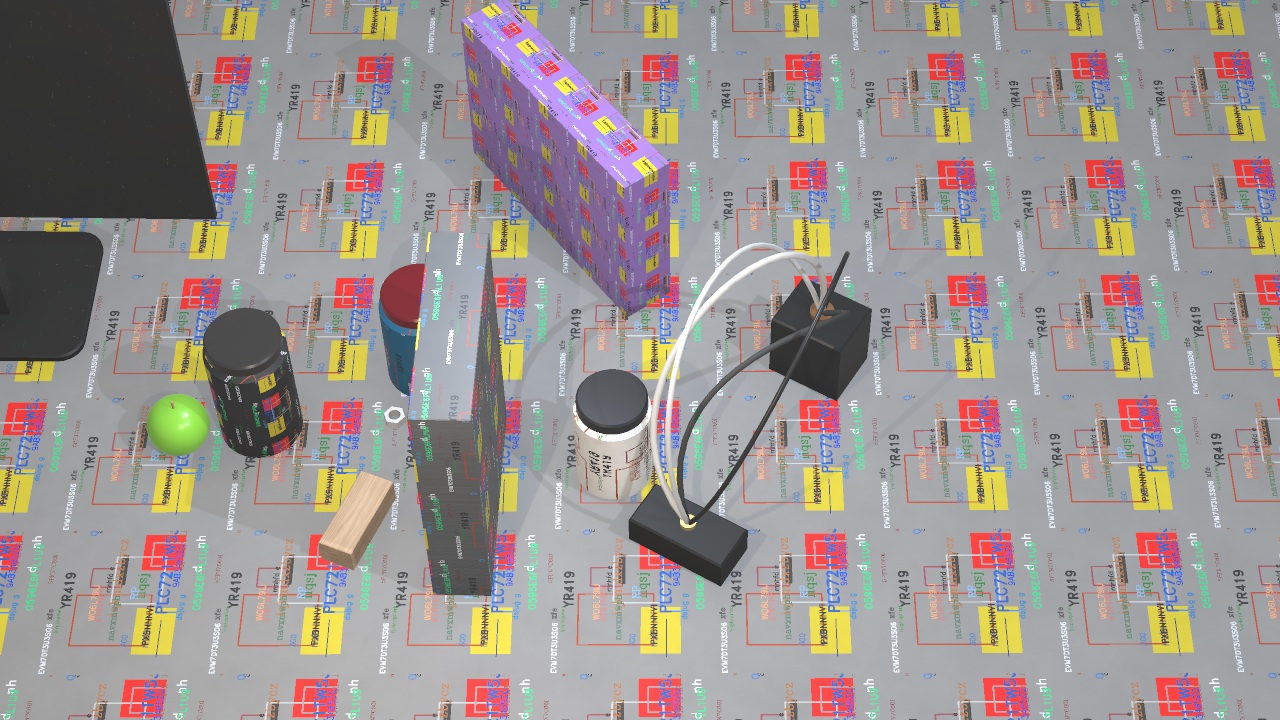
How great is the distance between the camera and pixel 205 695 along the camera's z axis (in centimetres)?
233.2

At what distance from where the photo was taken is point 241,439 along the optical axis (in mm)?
2465

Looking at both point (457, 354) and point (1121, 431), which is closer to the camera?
point (457, 354)

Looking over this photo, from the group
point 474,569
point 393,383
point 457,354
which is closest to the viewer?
point 457,354

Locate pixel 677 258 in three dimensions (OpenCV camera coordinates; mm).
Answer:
(40, -108, 2643)

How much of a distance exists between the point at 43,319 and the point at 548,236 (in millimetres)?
538

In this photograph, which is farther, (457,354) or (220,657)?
(220,657)

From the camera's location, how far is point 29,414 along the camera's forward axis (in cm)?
253.1

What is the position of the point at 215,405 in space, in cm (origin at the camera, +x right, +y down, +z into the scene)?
(-42.0, 4.5, 245.4)

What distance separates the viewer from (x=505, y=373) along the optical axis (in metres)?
2.55

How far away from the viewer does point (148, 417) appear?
8.111 feet

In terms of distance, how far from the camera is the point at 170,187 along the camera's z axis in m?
2.47

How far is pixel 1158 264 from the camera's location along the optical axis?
263.0cm

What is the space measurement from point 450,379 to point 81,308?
1.943 ft

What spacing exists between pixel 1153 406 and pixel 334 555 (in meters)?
0.84

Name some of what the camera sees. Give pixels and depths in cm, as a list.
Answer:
- nut (392, 413): 251.9 cm

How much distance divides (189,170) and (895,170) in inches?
30.40

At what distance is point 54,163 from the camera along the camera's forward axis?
244.2cm
